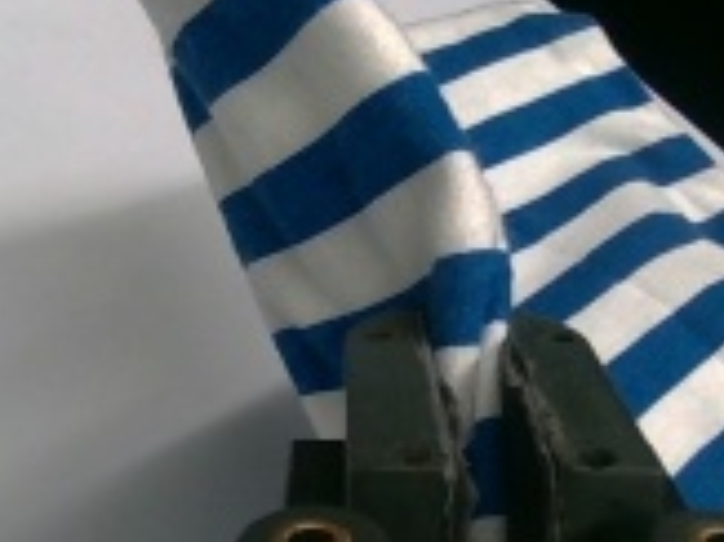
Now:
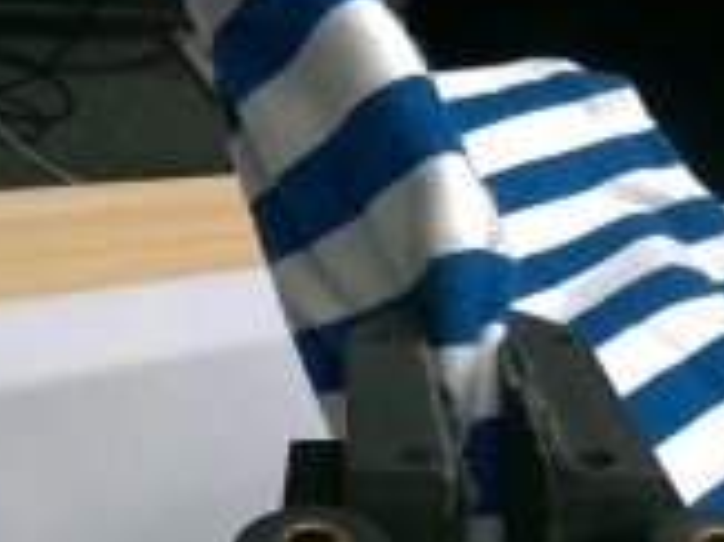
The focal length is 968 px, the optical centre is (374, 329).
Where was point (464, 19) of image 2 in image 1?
out of view
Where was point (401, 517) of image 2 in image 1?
on the gripper
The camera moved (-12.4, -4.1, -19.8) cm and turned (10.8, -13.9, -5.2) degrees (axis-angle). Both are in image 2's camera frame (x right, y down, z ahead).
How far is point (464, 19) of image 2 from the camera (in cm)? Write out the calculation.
In image 1: out of view, so can't triangulate
Estimated depth ≈ 173.1 cm
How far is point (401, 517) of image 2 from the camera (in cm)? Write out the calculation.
In image 1: it moves with the camera, so can't triangulate
Estimated depth ≈ 8.0 cm
